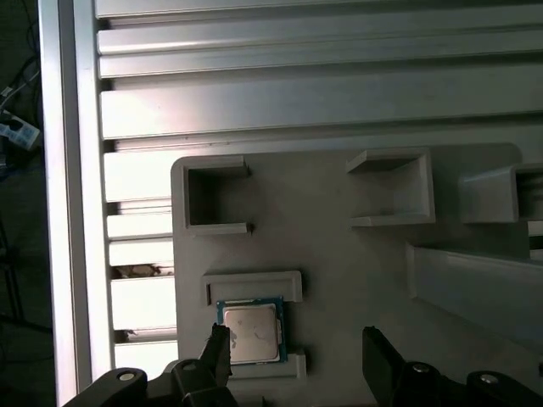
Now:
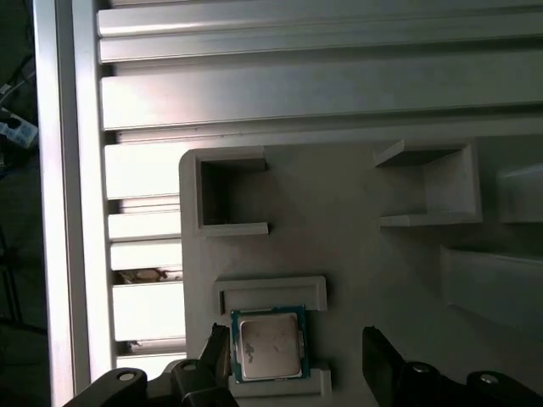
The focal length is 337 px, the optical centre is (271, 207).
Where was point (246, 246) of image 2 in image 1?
[231, 244]
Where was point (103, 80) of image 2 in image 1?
[102, 93]
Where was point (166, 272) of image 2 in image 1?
[160, 268]
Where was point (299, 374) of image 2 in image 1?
[278, 358]
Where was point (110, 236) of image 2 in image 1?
[109, 236]
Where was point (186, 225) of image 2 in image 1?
[176, 225]
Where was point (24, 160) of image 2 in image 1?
[25, 161]
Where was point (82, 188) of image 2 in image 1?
[84, 192]
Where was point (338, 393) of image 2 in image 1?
[313, 376]
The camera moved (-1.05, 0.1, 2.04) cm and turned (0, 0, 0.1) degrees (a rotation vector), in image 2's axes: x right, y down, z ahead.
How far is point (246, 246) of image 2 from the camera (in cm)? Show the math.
Same point in image 1: (231, 244)
Lens distortion: small
Without the rotation = (231, 244) rotated by (0, 0, -0.1) degrees = (231, 244)
Parallax in x = 231 - 246 = -15 px
Pixels from centre = 231 - 271 = -40 px
Depth = (focal length · move right - pixels from centre · move ahead) / parallax = (337 · (-1.05) - (-40) · 2.04) / (-15) = (-353.85 - (-81.6)) / (-15) = -272.25 / (-15) = 18.1 cm
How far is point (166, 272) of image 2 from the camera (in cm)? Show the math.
Same point in image 1: (160, 268)
Lens distortion: small
Without the rotation = (160, 268) rotated by (0, 0, -0.1) degrees = (160, 268)
Parallax in x = 160 - 166 = -6 px, too small to triangulate
Depth ≈ 19.1 cm
